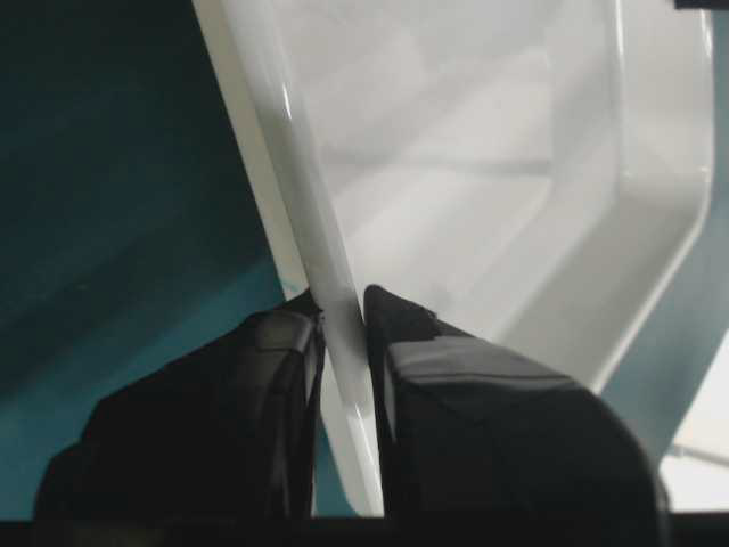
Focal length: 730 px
Q1. Camera distance of the spot at <43, 252>? A rough figure will do. Say it as you would aloud.
A1. fourteen centimetres

Q2. I want to know how far the spot at <48, 148> is from the camera. A rough figure will do. Say it as you would aloud.
A2. fourteen centimetres

Q3. Depth check: is the spot at <119, 156> in front of the spot at <656, 328> from the camera's point of view?
A3. yes

Q4. The spot at <180, 348> — depth? A rough figure will do. Say it as you would aloud.
A4. seventeen centimetres

Q5. Given the spot at <109, 21> and the spot at <714, 269>, return the one farther from the camera.
A5. the spot at <714, 269>

Q6. Please give distance of the spot at <656, 328> from the spot at <48, 148>. A rough figure will do. Say it as you would aloud.
A6. forty-four centimetres

